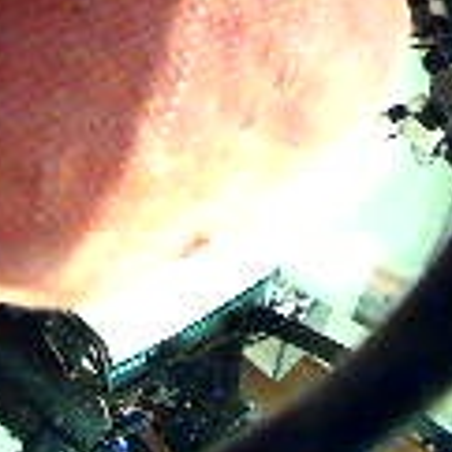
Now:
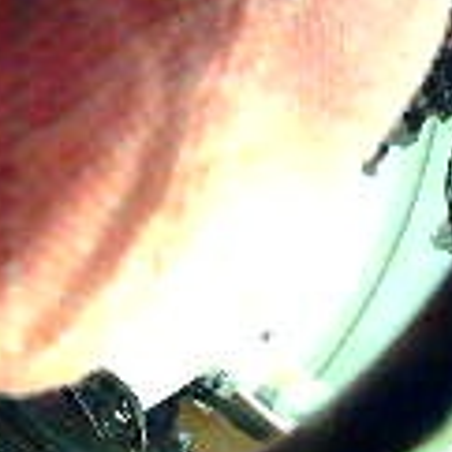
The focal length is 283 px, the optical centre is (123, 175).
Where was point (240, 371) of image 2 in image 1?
[322, 279]
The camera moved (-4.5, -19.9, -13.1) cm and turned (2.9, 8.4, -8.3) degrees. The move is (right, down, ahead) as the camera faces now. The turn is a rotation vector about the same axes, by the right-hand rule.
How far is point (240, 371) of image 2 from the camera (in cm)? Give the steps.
Same point in image 1: (322, 279)
Lens distortion: too large to triangulate
Depth by eye ≈ 44.0 cm
